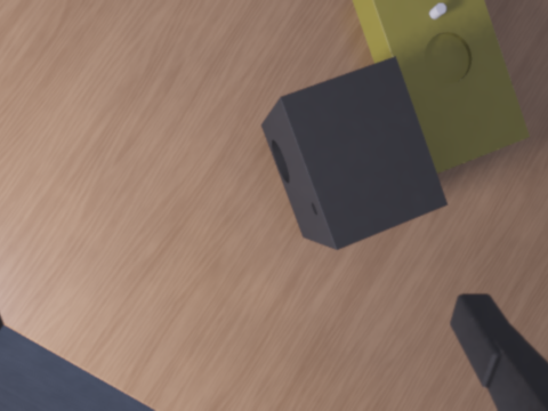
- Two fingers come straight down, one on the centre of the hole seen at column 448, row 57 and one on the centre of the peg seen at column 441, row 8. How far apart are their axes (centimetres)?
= 3.1
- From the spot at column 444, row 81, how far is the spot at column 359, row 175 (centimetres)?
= 12.2
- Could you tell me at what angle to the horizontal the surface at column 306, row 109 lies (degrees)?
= 0
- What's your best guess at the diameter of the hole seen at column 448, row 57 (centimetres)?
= 3.5
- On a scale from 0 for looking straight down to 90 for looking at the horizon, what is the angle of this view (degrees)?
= 9
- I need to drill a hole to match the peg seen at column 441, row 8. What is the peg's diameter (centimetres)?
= 0.7
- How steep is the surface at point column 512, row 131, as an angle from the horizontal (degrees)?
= 0
